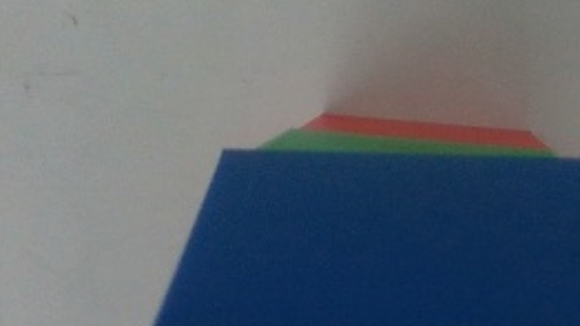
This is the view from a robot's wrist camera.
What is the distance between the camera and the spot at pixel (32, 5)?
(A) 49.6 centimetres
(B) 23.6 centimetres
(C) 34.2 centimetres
(B)
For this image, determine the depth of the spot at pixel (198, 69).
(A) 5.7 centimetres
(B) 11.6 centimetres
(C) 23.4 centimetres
(C)
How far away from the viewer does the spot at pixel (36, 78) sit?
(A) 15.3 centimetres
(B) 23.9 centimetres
(B)
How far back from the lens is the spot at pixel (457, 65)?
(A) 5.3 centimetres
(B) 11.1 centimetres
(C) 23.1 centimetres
(C)
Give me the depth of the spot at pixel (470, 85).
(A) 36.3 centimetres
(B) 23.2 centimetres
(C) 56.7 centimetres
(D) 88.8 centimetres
(B)
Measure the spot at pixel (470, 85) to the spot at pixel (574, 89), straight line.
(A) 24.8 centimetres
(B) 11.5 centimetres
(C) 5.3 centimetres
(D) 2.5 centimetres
(D)
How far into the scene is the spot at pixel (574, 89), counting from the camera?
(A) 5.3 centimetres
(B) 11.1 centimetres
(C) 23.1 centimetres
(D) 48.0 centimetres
(C)
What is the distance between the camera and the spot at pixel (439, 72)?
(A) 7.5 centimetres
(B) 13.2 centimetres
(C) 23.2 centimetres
(C)
